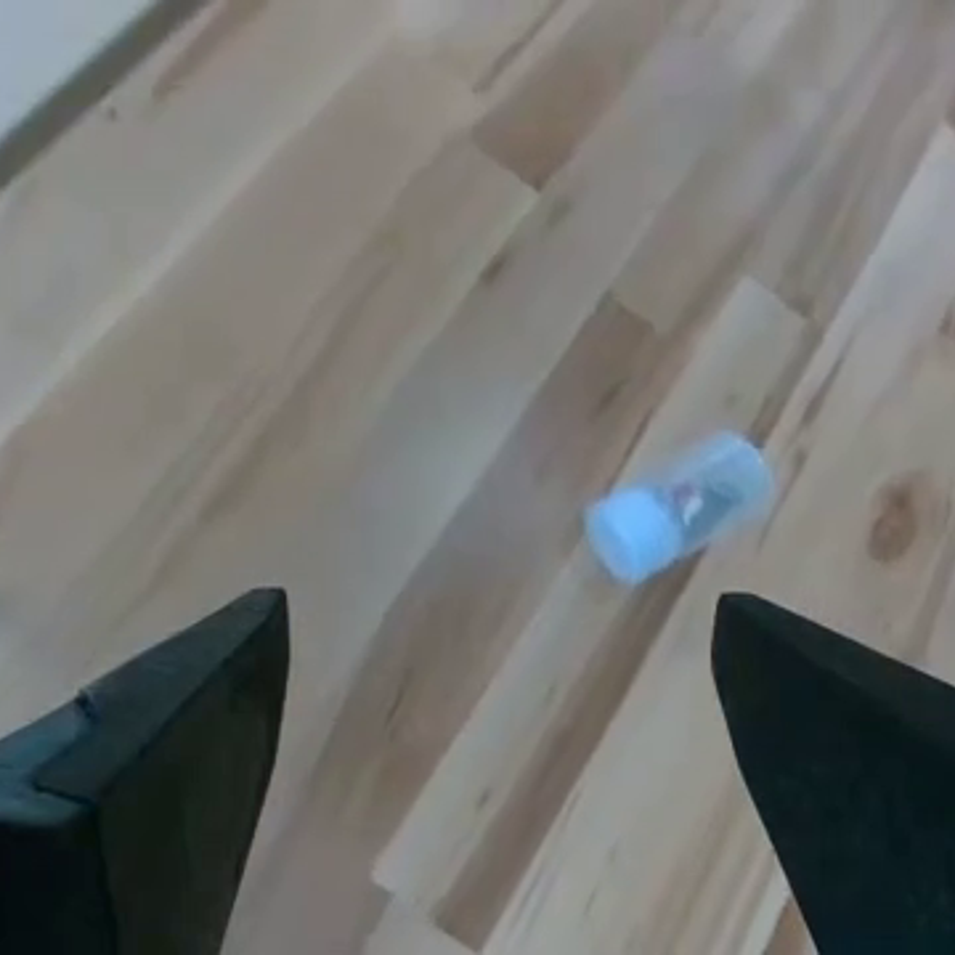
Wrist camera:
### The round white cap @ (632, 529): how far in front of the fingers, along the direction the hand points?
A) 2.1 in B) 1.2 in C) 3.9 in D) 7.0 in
D

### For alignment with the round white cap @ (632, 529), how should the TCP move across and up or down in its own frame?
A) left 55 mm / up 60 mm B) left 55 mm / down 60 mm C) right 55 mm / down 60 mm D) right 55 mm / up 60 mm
C

